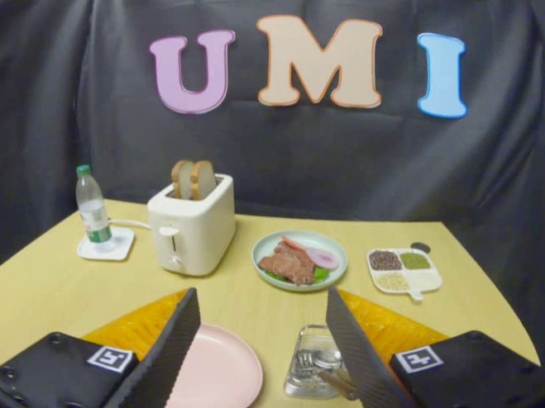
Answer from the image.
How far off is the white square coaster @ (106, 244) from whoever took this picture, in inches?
It's roughly 22.4 inches from the lens.
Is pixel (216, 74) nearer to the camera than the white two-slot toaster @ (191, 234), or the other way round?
The white two-slot toaster @ (191, 234) is closer.
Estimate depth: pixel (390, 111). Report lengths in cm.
63.3 centimetres, roughly.
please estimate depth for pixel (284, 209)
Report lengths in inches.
Its depth is about 32.4 inches.
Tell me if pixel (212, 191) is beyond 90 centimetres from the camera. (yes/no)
no
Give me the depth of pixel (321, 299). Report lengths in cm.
That's 46.6 centimetres.
